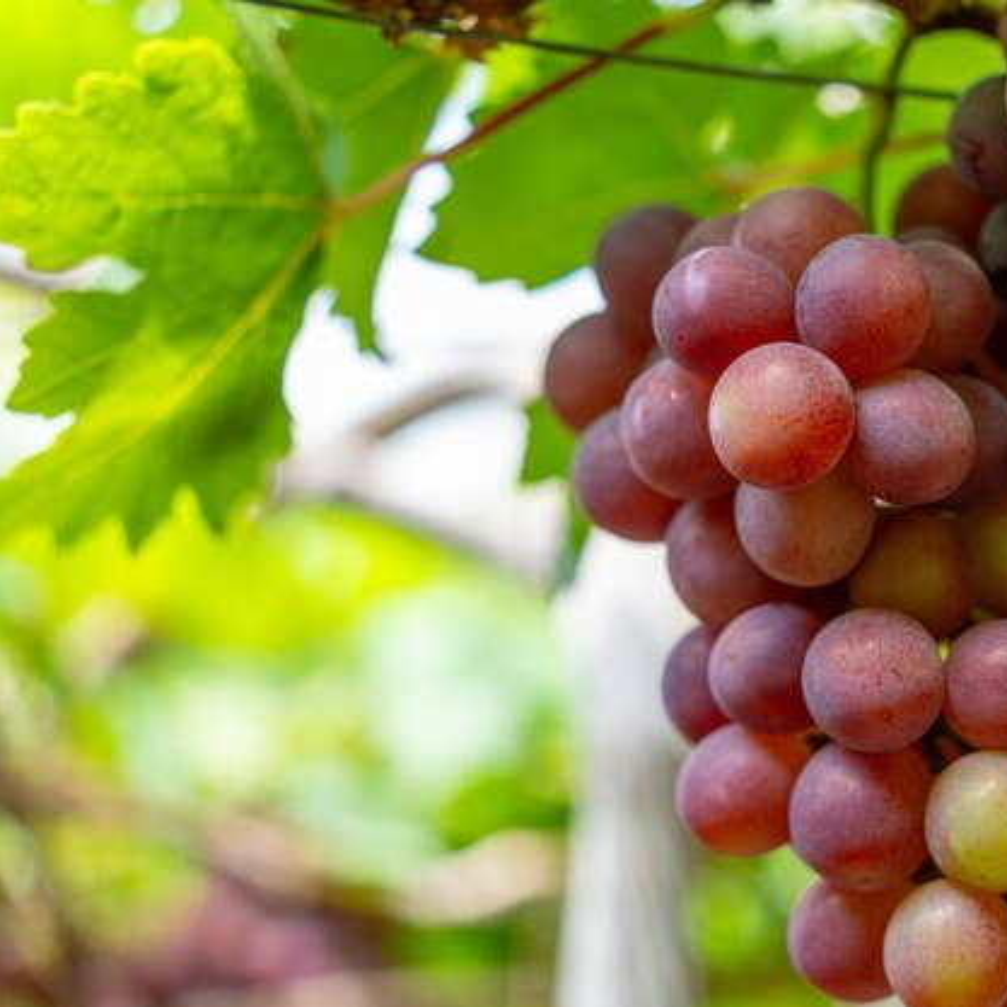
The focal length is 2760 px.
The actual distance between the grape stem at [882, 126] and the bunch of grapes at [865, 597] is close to 10 cm.
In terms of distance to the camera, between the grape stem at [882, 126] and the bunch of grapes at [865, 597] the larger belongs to the grape stem.
